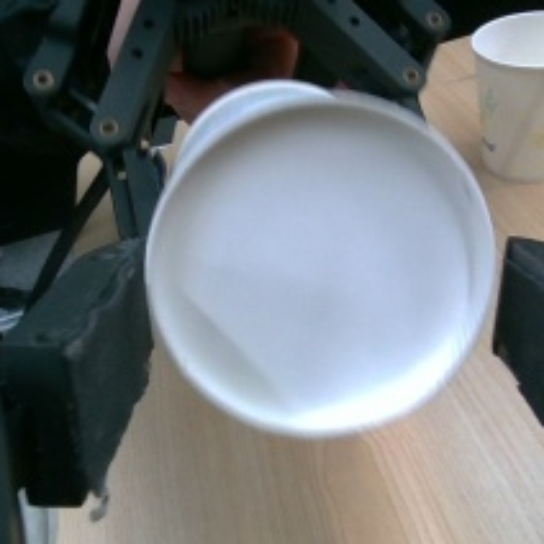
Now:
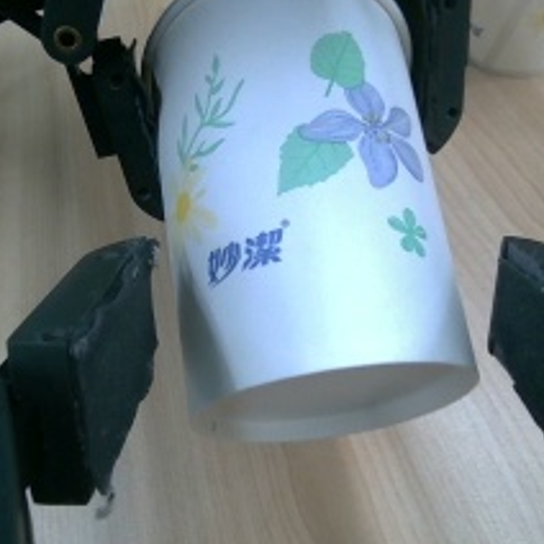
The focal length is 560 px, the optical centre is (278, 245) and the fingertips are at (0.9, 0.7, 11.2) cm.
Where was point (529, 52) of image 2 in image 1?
[537, 163]
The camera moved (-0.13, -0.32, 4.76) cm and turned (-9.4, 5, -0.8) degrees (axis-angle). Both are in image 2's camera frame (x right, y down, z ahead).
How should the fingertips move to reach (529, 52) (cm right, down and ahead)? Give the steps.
Same point in image 1: (537, 163)
Lens distortion: small
Corrected for the turn = (537, 163) rotated by (9.4, -5, 0.8) degrees = (490, 74)
Parallax in x = 490 − 529 = -39 px
Pixels from centre = 490 − 278 = 212 px
Depth = (focal length × move right − pixels from centre × move ahead) ÷ parallax = (560 × (-0.13) − 212 × 4.76) ÷ (-39) = (-72.8 − 1009.12) ÷ (-39) = -1081.92 ÷ (-39) = 27.7 cm
Right of the camera ≈ 12.5 cm
Down from the camera ≈ -9.7 cm
From the fingertips = (right, down, depth) − fingertips = (12.5, -9.7, 27.7) − (0.9, 0.7, 11.2) = (11.6, -10.4, 16.5) cm
Between the fingers? no
